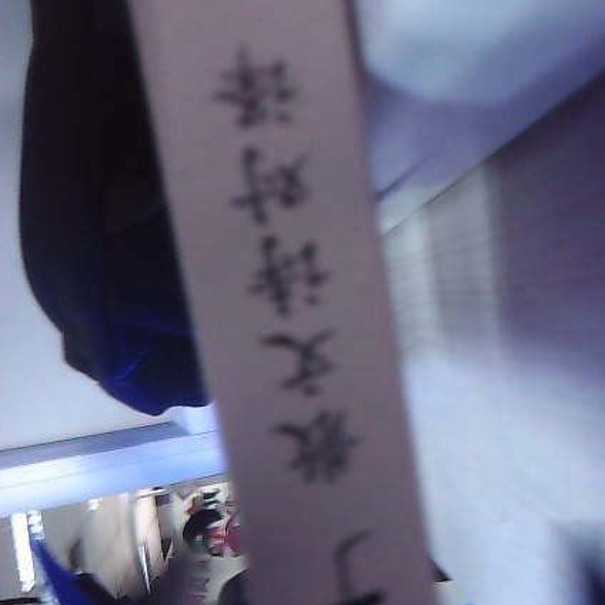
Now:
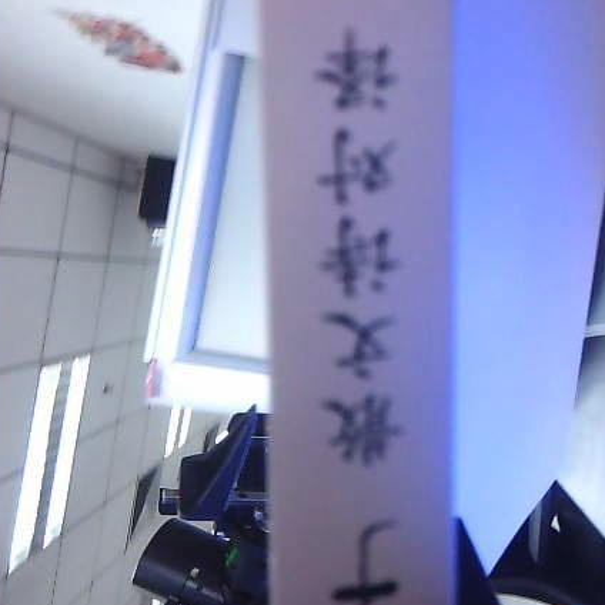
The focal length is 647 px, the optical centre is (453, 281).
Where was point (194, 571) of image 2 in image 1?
out of view
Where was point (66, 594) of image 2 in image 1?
out of view
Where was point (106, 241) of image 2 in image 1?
out of view
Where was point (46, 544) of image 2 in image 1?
out of view
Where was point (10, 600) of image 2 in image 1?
out of view
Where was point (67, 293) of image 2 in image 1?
out of view
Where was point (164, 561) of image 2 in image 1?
out of view
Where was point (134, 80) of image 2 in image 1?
out of view
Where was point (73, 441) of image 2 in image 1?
out of view
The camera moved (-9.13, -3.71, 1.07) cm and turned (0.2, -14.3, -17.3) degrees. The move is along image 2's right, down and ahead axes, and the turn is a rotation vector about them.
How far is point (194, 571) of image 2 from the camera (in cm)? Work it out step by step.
Same point in image 1: out of view, so can't triangulate
Depth by eye ≈ 51.9 cm
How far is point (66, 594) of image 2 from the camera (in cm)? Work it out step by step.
Same point in image 1: out of view, so can't triangulate
Depth by eye ≈ 405.1 cm
